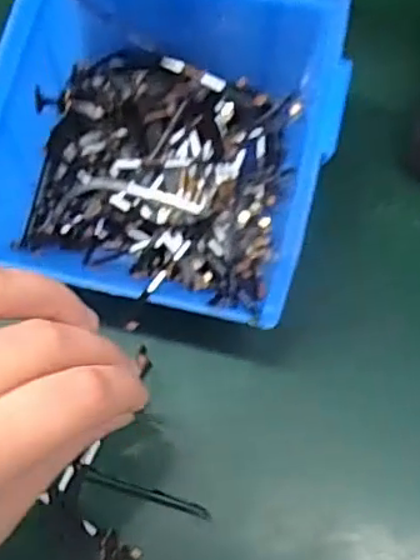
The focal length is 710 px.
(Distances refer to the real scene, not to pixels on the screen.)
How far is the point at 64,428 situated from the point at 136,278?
0.11m

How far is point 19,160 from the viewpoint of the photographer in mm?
291

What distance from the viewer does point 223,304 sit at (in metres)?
0.27

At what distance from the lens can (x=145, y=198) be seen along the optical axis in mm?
300

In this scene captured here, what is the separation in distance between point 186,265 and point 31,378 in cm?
11.8

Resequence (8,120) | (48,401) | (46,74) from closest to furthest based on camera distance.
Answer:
(48,401) → (8,120) → (46,74)

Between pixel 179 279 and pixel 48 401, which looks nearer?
pixel 48 401

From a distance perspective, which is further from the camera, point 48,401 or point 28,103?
point 28,103

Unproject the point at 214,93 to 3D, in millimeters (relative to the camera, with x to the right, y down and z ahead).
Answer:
(2, -80, 323)

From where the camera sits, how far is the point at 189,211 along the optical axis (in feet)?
0.97

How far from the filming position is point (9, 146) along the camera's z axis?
0.921 ft

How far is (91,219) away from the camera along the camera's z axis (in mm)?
303

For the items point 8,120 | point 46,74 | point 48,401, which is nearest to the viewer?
point 48,401

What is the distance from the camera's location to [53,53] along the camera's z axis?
31.0 cm

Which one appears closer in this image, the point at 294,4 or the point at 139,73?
the point at 294,4

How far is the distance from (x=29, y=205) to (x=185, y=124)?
74mm

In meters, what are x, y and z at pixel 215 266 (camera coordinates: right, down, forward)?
(0.002, -0.005, 0.287)

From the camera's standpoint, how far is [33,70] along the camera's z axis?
29.1 cm

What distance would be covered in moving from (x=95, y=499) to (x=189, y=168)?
14.1 centimetres

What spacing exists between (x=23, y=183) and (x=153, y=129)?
59 millimetres

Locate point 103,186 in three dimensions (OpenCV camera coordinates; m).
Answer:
(-0.045, -0.038, 0.304)

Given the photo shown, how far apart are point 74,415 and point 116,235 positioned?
14.1cm

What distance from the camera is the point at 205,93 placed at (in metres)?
0.32
